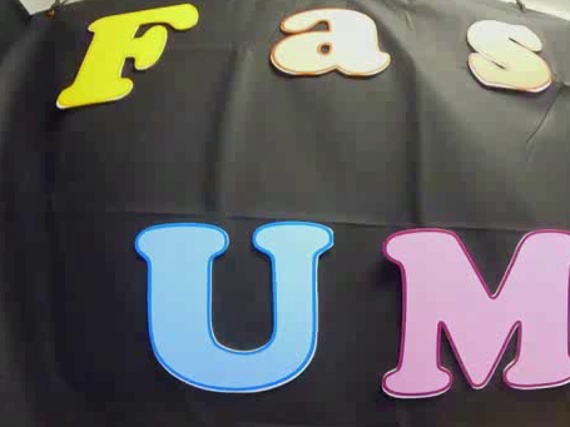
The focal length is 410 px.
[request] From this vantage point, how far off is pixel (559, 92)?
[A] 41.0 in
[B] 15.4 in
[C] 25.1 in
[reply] C
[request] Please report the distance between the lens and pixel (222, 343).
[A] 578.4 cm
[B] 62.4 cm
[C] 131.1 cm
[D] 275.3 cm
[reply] B
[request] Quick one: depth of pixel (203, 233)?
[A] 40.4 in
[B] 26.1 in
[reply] B
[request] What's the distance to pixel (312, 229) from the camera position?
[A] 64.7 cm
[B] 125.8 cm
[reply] A
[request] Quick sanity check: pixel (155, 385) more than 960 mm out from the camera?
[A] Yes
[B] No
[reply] B
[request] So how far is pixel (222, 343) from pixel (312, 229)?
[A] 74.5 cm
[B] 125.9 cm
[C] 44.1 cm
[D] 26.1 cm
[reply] D
